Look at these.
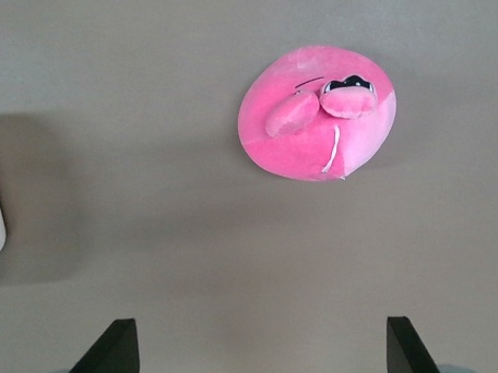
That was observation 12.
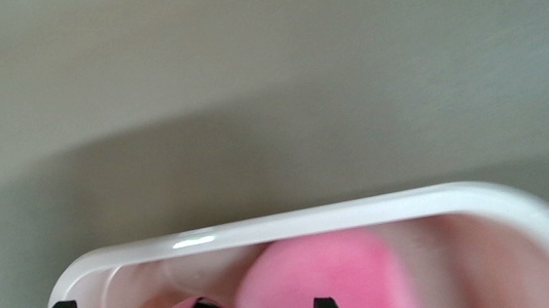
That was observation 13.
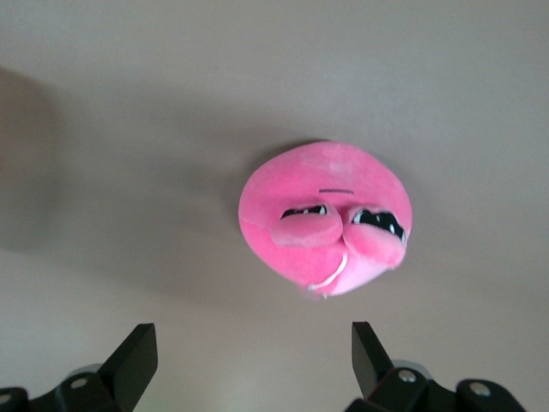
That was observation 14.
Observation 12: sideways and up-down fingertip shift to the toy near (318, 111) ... right: 4 centimetres; up: 9 centimetres
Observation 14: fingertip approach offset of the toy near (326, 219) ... 11 centimetres
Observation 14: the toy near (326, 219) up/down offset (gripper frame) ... up: 4 centimetres
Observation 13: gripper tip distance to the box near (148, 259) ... 10 centimetres
